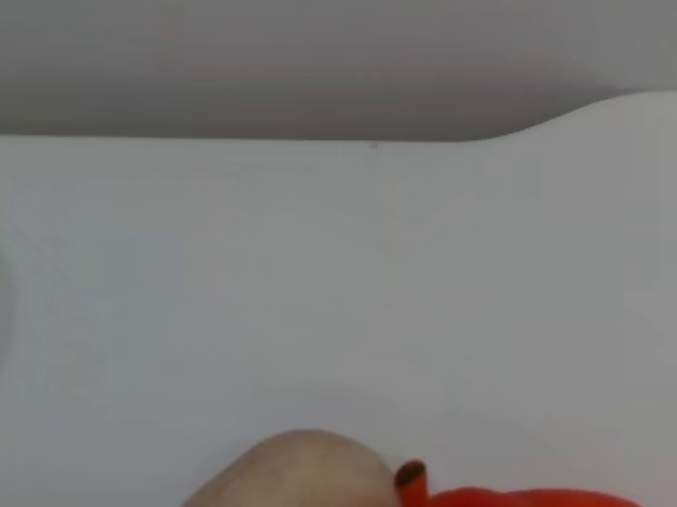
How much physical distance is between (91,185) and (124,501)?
150 mm

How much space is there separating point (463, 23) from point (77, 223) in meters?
0.169

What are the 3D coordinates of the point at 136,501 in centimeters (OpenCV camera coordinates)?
(-6.3, 7.7, 32.1)

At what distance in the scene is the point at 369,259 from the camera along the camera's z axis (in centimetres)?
37.1

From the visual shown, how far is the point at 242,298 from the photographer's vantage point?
1.210ft

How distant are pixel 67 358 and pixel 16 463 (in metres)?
0.044

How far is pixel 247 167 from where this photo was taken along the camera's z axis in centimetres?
41.1

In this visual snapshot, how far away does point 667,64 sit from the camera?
39.5 centimetres

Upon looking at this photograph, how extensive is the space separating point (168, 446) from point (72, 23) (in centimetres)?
18.7

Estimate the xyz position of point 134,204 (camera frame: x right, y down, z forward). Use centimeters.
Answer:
(-8.2, -2.0, 41.3)

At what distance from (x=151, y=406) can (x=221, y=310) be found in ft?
0.141

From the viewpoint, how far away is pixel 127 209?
0.411 meters

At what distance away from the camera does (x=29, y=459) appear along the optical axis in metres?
0.340

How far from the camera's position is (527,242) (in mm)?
365

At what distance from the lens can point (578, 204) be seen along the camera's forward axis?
1.224 ft

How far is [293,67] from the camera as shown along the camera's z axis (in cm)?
42.1

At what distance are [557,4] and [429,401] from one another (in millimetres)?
151

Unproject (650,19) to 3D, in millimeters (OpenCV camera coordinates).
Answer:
(111, -83, 376)
